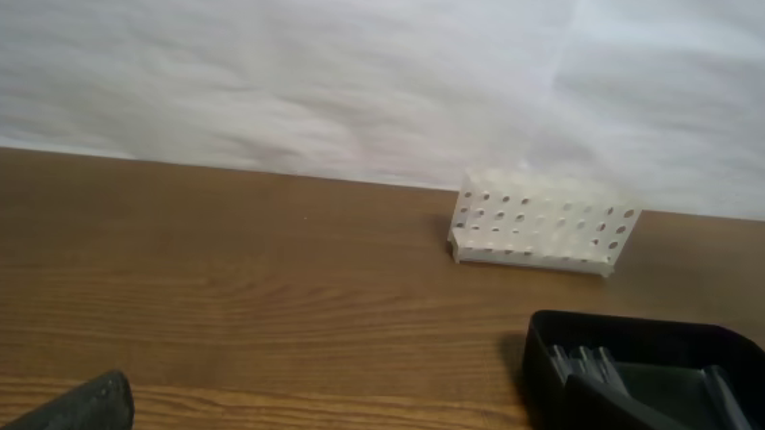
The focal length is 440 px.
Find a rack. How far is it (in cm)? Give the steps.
Pixel: (542, 222)
Edges: (453, 212), (632, 230)
Apparent size = √((632 − 453)² + (230 − 212)²) = 180 px
True size ≈ 19.0 cm
Depth = focal length × true size ÷ apparent size = 440 × 19.0 ÷ 180 = 46.4 cm
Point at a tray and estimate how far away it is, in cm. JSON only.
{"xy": [596, 348], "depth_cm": 35.7}
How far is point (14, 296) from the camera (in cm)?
35.3
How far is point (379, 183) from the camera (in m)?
0.636
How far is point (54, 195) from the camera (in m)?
0.501
